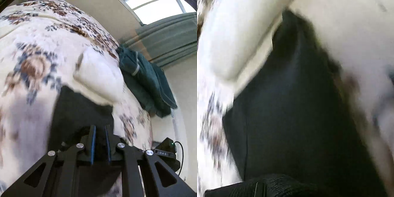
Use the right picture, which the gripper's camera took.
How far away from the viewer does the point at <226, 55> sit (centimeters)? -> About 32.5 cm
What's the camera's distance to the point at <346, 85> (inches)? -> About 7.7 in
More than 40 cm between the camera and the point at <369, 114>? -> No
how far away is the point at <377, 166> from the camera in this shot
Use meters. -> About 0.159 m
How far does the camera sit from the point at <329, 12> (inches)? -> About 8.5 in
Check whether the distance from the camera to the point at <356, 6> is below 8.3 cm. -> No
